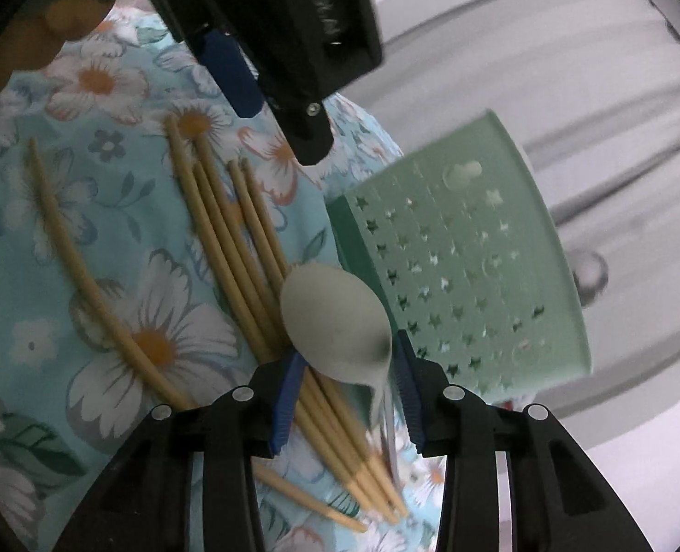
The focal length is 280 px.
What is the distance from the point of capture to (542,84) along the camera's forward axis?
0.736 m

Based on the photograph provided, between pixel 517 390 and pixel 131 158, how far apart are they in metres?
0.269

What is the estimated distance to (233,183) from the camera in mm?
159

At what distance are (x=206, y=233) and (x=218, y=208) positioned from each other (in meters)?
0.018

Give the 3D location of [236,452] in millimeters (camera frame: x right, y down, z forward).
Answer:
(-28, 47, 61)

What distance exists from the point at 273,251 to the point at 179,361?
8.2cm

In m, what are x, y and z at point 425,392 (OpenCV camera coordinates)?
(0.026, 0.036, 0.078)

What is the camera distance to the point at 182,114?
139 mm

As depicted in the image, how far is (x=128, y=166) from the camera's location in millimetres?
110

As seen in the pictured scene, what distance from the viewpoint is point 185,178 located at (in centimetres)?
13.2

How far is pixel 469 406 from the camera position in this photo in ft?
0.218

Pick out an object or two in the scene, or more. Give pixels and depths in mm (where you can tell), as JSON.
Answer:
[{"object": "holder", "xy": [464, 263]}, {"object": "spoon", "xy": [336, 328]}, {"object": "chopsticks", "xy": [235, 249], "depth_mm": 143}]

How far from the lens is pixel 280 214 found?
0.188 metres

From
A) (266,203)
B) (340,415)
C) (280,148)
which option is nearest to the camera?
(340,415)

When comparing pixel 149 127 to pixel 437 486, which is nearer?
pixel 149 127

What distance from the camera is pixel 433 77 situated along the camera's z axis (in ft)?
3.203
